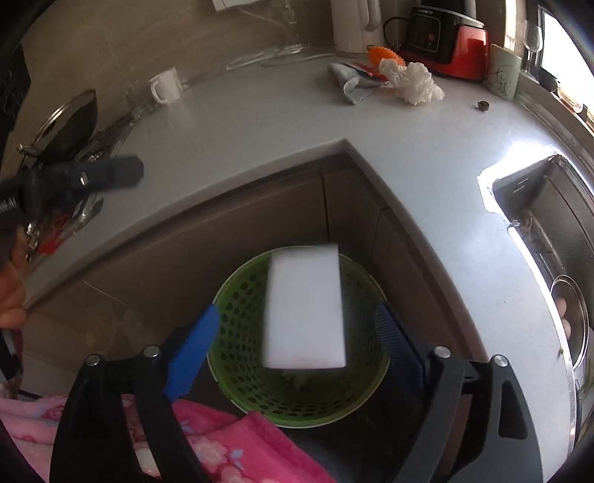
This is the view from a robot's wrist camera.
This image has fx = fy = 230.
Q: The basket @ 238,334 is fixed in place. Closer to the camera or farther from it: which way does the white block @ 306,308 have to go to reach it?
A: farther
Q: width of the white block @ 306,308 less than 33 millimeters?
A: No
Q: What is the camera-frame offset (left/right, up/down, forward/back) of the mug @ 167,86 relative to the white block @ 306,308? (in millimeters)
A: 367 to the left, then 496 up, then 260 forward
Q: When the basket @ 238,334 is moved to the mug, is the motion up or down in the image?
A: up
